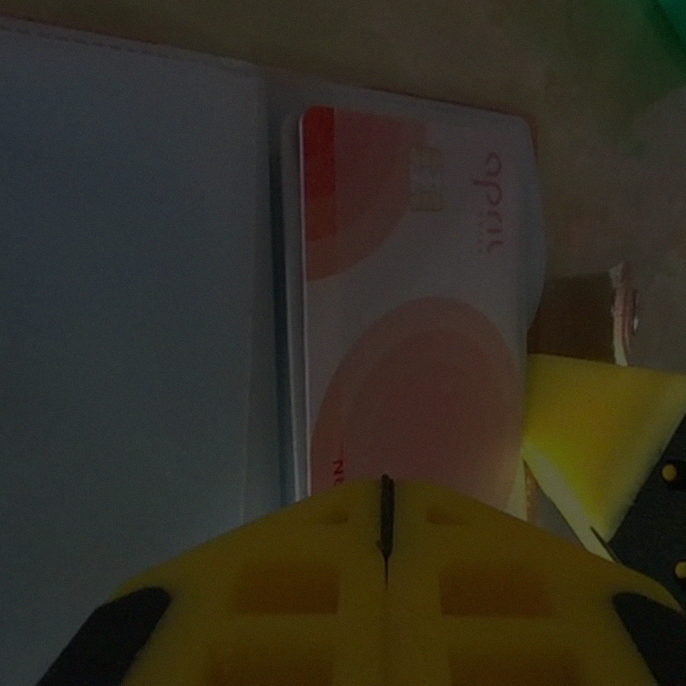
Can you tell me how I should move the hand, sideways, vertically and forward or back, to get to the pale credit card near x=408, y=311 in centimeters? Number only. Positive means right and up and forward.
[0.3, 0.3, 3.6]
